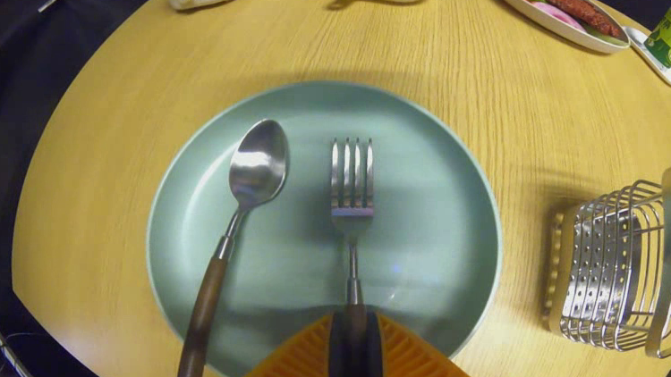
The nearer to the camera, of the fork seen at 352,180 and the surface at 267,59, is the fork seen at 352,180.
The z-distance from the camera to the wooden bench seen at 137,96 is 26.0 centimetres.
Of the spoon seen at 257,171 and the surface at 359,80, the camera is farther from the surface at 359,80.
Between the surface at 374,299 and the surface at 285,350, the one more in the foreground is the surface at 285,350.
